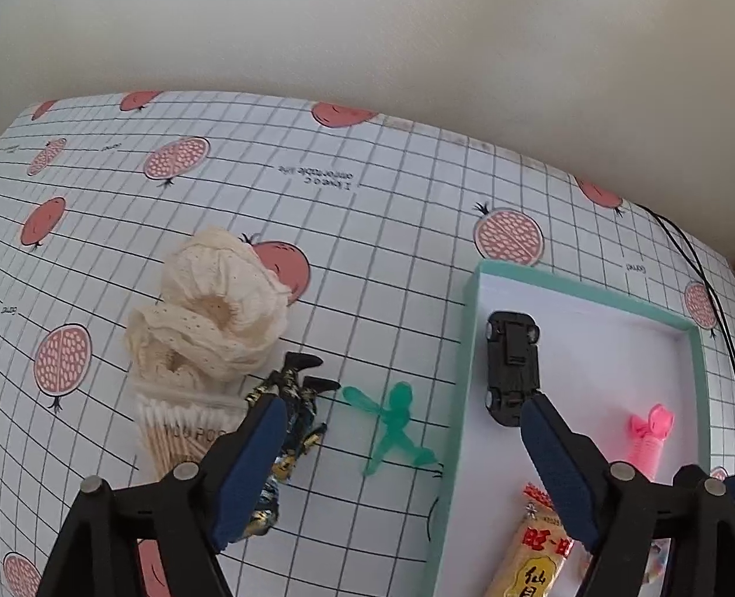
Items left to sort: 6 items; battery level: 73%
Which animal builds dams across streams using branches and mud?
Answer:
A beaver
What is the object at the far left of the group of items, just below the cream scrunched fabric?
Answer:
It is a clear plastic bag of cotton swabs.
Depth to the spot @ x=651, y=437, please. In centimetres, please.
Answer:
17.6
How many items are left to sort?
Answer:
There are 6 items left to sort.
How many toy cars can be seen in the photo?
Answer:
There is one toy car.
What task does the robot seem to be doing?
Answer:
Sorting small items into a tray
